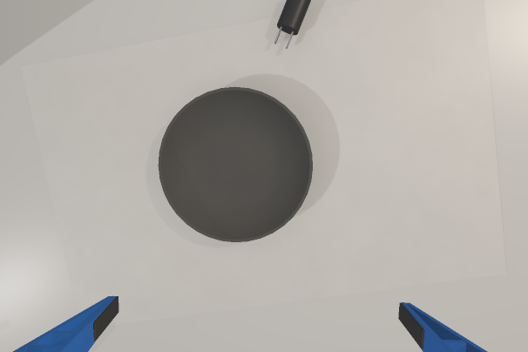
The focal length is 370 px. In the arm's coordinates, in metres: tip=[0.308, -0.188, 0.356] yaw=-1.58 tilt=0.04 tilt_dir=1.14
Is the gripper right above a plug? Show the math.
Plug: pixel (293, 13)
Spot straight below the gripper: (270, 194)
Gap right in the image ≈ 0.020 m
Gap up in the image ≈ 0.182 m
Image right, in the arm's axes = (cos(yaw), sin(yaw)) = (cos(-1.58), sin(-1.58)) = (-0.009, -1.000)
Image up, in the arm's axes = (-sin(yaw), cos(yaw)) = (1.000, -0.009)
Move = gap right × image right + gap up × image up = 0.020 × (-0.009, -1.000) + 0.182 × (1.000, -0.009) = (0.182, -0.022) m
New position = tip + move = (0.308, -0.188) + (0.182, -0.022) = (0.490, -0.210) m
Length of the move = √(0.182² + (-0.022)²) = 0.183 m
Lined up (within 0.02 m)? 0.183 ≥ 0.02, so no
